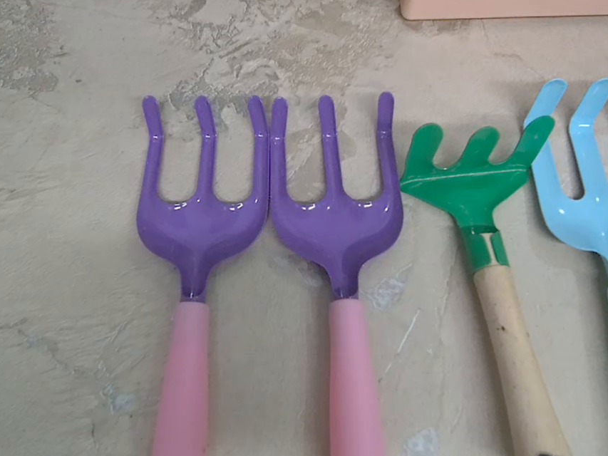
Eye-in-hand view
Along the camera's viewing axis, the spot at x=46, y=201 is 0.274 metres out.
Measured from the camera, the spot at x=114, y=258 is 0.261 metres away.
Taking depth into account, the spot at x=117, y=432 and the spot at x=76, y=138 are 0.161 metres apart.
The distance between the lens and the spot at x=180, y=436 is 0.208 metres.
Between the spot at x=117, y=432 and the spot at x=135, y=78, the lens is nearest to the spot at x=117, y=432.
